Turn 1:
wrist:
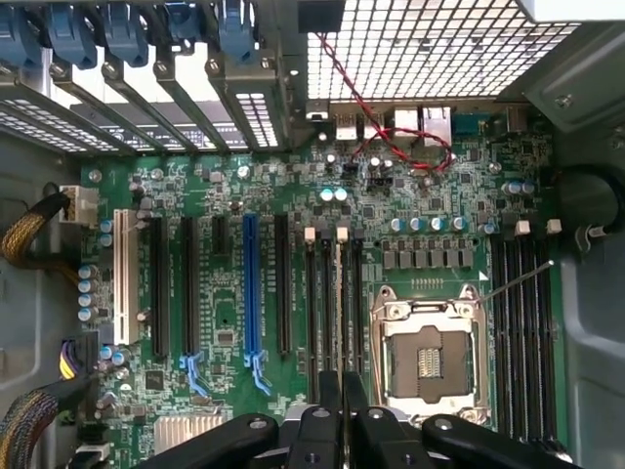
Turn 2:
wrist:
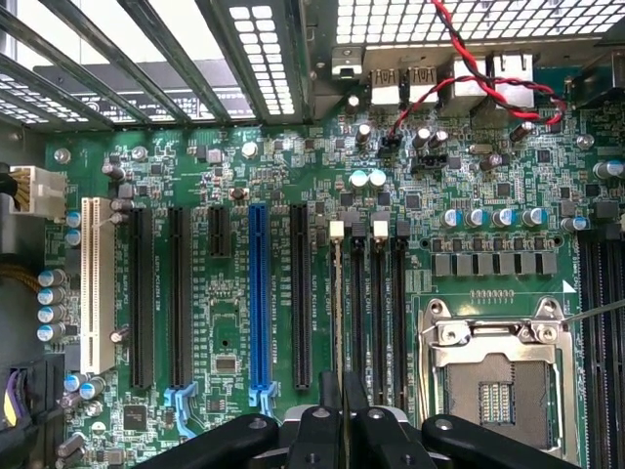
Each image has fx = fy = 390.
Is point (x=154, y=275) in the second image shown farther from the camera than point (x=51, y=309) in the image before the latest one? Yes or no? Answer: No.
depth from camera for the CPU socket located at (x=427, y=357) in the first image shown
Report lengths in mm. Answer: 256
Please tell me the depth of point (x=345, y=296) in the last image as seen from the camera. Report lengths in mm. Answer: 195
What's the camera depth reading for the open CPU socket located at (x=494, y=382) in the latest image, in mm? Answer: 190
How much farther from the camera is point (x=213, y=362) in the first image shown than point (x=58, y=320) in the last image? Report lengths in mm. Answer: 58
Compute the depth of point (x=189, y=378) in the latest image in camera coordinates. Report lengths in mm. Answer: 196
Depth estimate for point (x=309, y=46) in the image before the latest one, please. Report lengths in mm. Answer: 167
